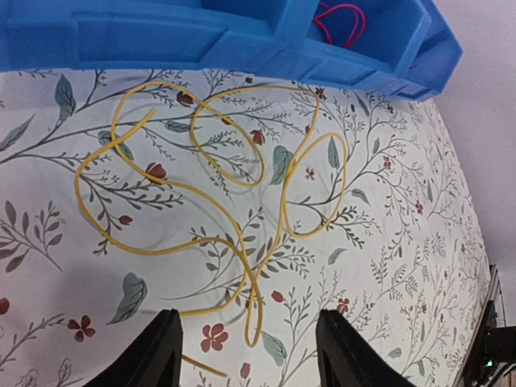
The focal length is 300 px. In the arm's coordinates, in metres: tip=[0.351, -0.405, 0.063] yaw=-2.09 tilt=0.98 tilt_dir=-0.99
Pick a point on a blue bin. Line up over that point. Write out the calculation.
Blue bin: at (147, 29)
Where the gripper would land: (185, 311)
Offset right in the picture ≈ -0.050 m
Offset up in the picture ≈ 0.116 m
Picture right, in the arm's axes = (cos(yaw), sin(yaw)) = (cos(-2.09), sin(-2.09)) = (-0.496, -0.868)
Picture up, in the arm's axes = (-sin(yaw), cos(yaw)) = (0.868, -0.496)
Move = offset right × picture right + offset up × picture up = -0.050 × (-0.496, -0.868) + 0.116 × (0.868, -0.496) = (0.125, -0.014) m
Target = tip + move = (0.351, -0.405) + (0.125, -0.014) = (0.476, -0.419) m
Distance to move = √(0.125² + (-0.014)²) = 0.126 m
Lined up to begin with (within 0.02 m)? 0.126 ≥ 0.02, so no
